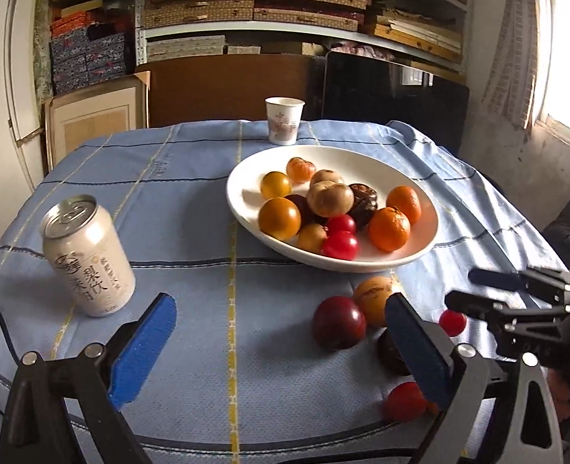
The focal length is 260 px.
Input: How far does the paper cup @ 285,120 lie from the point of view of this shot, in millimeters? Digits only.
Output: 449
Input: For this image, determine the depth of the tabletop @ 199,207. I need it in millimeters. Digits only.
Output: 306
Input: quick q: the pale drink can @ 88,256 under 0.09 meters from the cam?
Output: nope
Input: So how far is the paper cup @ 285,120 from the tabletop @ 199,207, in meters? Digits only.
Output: 0.248
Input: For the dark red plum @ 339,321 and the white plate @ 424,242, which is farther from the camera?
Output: white plate
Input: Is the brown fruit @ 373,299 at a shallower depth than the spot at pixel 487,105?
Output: yep
